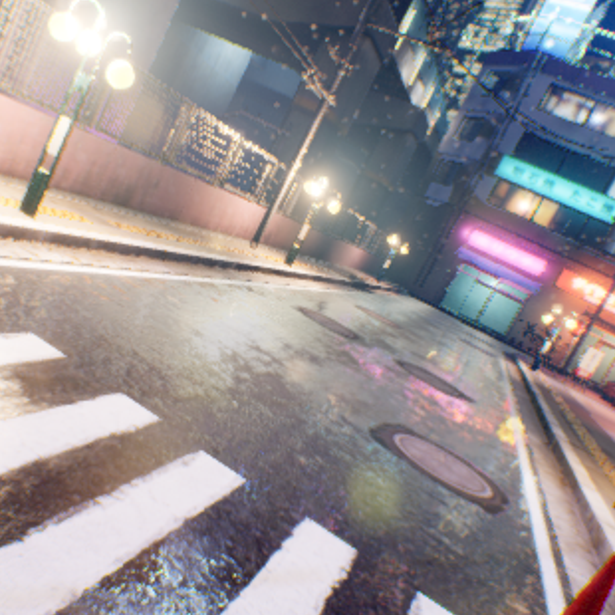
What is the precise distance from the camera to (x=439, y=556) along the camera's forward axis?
427cm

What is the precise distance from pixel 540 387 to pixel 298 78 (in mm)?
25394

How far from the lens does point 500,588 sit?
14.1 feet

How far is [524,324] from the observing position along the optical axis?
38933 millimetres

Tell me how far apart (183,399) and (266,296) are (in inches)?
264

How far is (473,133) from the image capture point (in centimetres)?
4109

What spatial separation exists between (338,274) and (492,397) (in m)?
10.2

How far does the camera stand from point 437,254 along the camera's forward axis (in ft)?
130

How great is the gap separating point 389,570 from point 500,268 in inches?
1456

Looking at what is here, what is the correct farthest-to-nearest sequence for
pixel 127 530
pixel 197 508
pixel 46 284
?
pixel 46 284
pixel 197 508
pixel 127 530

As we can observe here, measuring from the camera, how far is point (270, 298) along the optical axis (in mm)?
11240

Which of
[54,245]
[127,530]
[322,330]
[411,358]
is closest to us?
[127,530]

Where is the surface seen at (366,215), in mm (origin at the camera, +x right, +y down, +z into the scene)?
(3176, -5298, 36579)

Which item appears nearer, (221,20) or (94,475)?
(94,475)

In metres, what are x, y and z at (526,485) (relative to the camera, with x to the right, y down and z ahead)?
(2.41, 1.98, 7.39)

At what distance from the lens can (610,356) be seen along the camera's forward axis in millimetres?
40638

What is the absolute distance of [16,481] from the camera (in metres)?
2.70

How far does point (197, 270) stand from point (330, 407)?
456 cm

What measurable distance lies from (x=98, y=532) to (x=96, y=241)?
5.50m

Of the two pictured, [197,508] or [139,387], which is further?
[139,387]

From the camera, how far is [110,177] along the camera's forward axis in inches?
412

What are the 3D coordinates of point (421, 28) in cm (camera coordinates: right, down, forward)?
(521, -1310, 3016)

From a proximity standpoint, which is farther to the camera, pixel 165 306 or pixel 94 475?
pixel 165 306
